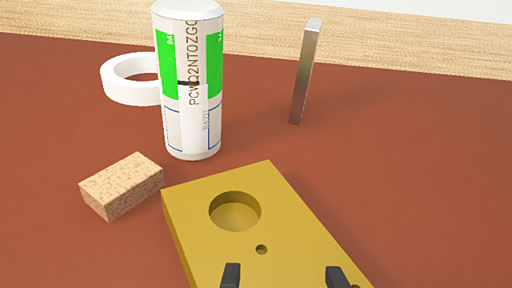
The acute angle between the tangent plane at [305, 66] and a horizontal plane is 90 degrees.
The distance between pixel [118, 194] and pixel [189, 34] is 12.5 cm.
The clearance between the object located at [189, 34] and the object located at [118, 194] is 2.8 cm.
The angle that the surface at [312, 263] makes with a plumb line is 90 degrees.
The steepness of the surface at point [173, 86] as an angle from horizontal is 90 degrees.
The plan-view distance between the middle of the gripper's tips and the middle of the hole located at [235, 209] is 7.8 cm.
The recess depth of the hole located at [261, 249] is 0.6 cm.
